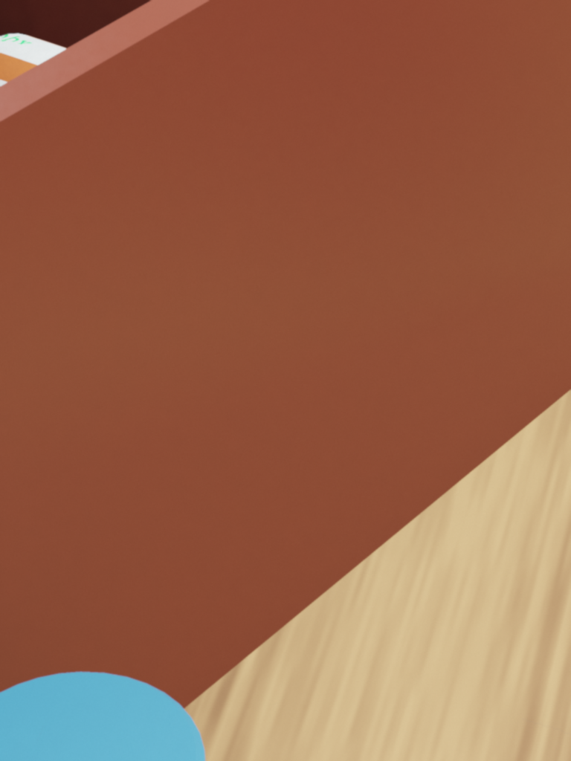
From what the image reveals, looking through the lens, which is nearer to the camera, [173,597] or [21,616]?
[21,616]

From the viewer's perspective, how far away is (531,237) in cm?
75.8

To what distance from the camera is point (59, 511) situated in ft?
2.047

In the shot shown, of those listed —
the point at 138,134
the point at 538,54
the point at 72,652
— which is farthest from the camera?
the point at 538,54

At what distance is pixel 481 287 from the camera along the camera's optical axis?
29.38 inches

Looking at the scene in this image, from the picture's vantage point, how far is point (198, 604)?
69.1 cm

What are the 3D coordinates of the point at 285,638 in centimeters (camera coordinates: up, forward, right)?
(-7.9, 72.7, 0.0)

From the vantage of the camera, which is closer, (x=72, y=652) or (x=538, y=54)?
(x=72, y=652)

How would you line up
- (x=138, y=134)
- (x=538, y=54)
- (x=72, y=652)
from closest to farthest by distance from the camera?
(x=138, y=134), (x=72, y=652), (x=538, y=54)

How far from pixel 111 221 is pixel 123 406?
2.24 inches

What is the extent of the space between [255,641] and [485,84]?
0.597 feet

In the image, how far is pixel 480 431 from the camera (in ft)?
2.558

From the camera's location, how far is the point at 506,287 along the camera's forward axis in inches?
29.85

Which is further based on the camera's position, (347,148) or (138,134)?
(347,148)

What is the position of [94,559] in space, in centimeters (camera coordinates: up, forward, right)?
(-4.9, 64.4, -5.2)

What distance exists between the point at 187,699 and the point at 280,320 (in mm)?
121

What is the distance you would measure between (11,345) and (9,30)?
386mm

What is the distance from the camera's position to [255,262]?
65.0 centimetres

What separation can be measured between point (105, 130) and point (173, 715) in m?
0.143

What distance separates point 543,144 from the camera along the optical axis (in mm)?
743

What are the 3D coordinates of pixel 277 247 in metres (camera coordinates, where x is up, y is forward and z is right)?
(0.037, 0.655, -0.002)

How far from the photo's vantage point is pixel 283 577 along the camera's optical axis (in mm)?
720

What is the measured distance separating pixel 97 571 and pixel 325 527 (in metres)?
0.104
